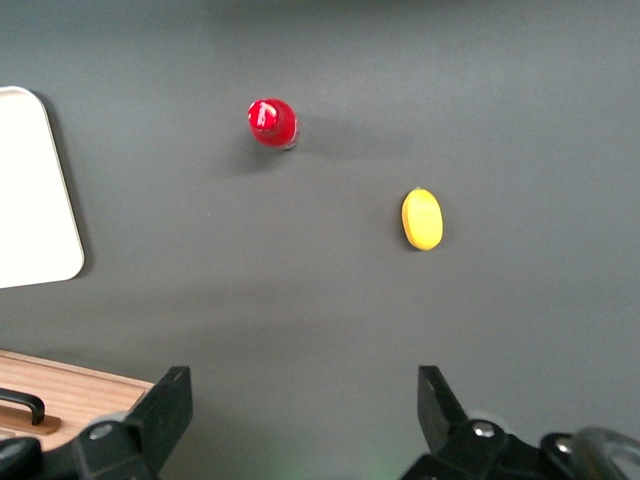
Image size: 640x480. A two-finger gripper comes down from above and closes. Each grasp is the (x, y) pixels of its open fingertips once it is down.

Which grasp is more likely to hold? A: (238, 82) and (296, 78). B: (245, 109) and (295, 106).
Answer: B

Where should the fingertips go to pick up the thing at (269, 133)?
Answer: [[242, 123], [299, 118]]

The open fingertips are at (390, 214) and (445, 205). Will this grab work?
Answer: Yes

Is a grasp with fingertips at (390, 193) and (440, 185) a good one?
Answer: No

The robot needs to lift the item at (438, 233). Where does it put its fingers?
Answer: [[394, 223], [444, 214]]

